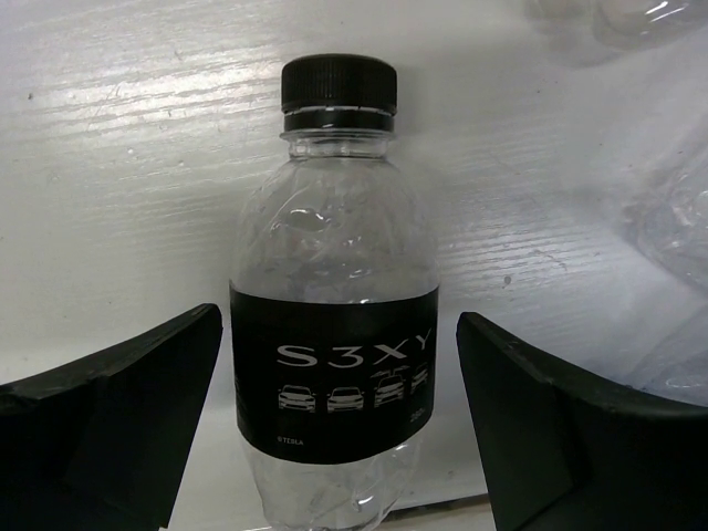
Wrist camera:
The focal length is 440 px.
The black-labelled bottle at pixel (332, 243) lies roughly 4.7 centimeters from the fingertips.
